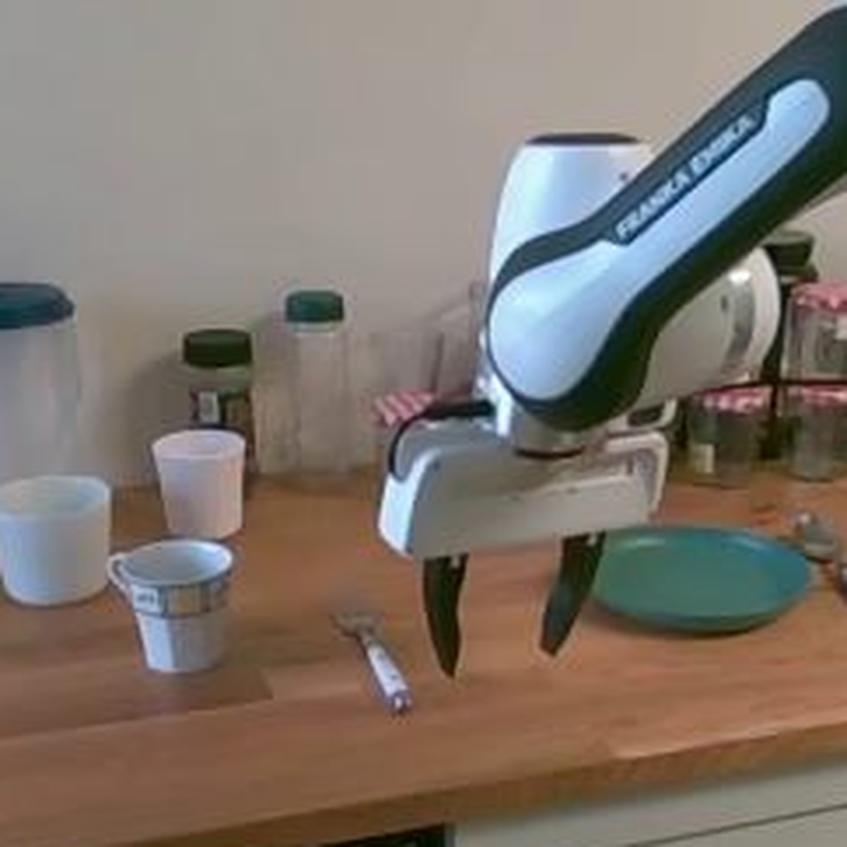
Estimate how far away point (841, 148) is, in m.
0.590
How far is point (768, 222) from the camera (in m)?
0.618
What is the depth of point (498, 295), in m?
0.707
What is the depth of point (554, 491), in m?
0.890
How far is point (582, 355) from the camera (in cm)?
68.1
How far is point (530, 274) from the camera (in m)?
0.692
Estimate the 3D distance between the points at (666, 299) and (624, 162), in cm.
15.3
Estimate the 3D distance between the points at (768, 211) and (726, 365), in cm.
14.4
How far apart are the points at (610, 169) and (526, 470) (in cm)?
19.2
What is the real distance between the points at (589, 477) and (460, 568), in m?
0.103
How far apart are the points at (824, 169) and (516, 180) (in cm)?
23.2
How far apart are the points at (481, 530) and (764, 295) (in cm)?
22.6
